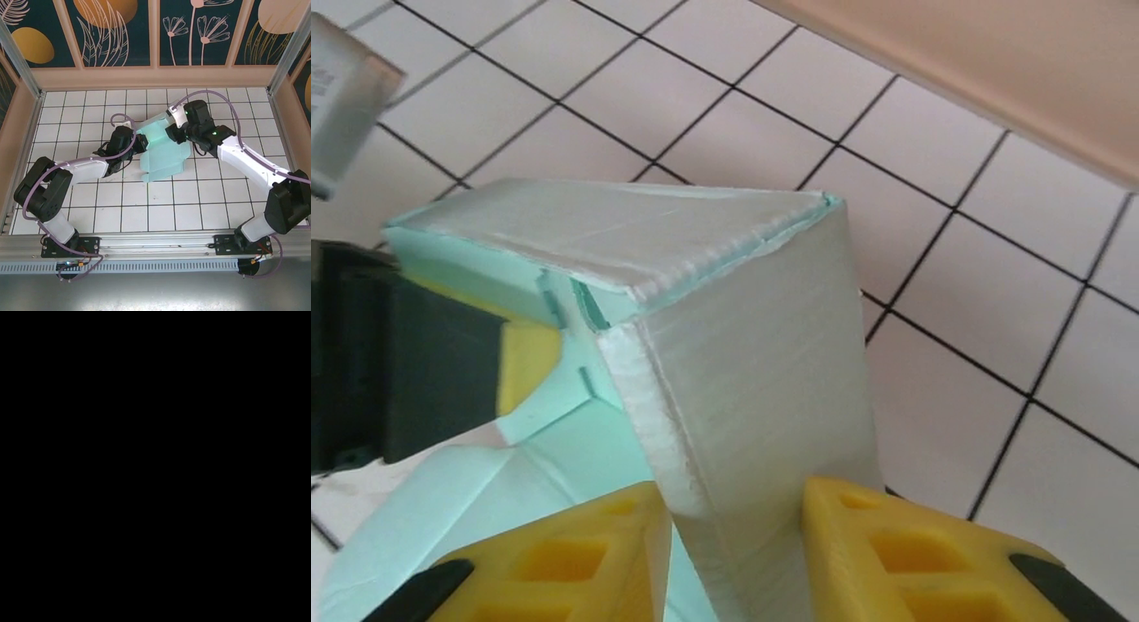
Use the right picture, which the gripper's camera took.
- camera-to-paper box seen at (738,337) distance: 0.079 m.
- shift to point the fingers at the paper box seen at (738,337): 0.000 m to the right, 0.034 m up.
